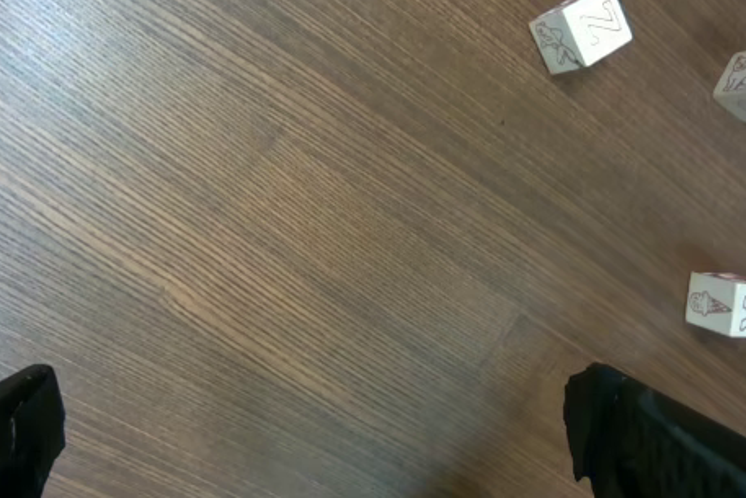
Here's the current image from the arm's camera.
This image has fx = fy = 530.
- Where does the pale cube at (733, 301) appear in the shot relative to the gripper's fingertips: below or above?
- The pale cube at (733, 301) appears above the gripper's fingertips in the shot.
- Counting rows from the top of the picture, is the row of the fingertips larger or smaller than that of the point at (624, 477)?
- The row number is smaller for the fingertips.
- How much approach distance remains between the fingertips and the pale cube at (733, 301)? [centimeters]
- The pale cube at (733, 301) is 16.2 centimeters ahead.
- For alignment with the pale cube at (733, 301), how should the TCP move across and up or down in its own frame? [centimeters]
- It's 22.3 centimeters right and 9.9 centimeters down in the gripper's frame.
